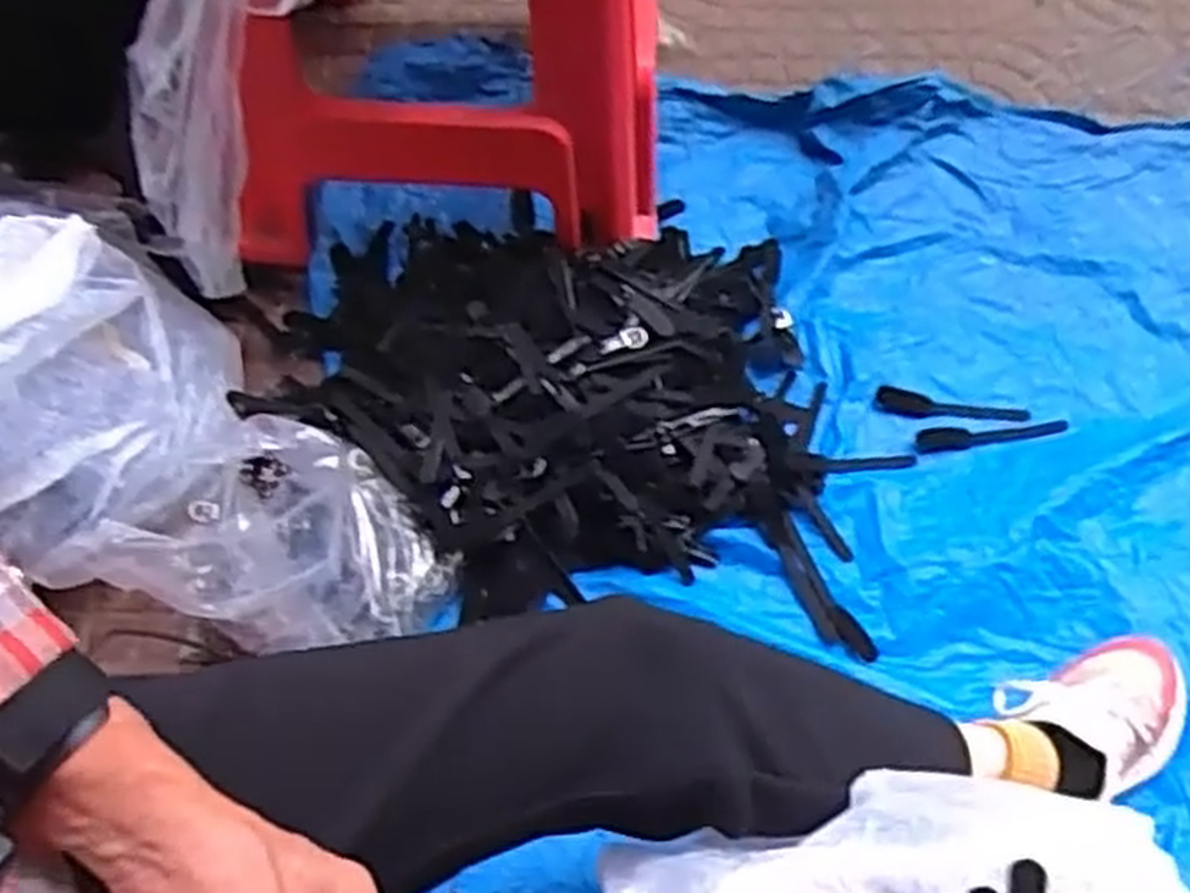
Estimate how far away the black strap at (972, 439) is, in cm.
99.9
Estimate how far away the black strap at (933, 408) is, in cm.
101.4
